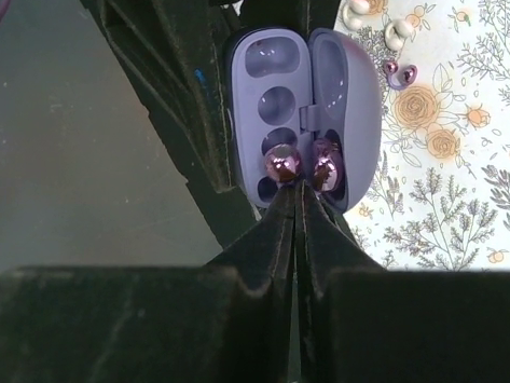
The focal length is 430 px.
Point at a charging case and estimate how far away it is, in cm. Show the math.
Location: (301, 92)
Edge pixels: (231, 120), (381, 120)
Apparent size = 381 - 231 = 150 px
True size: about 4.8 cm
Distance = focal length * true size / apparent size = 430 * 4.8 / 150 = 13.8 cm
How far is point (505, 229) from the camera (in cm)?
39.3
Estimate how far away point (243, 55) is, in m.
0.130
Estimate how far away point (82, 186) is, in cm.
46.3
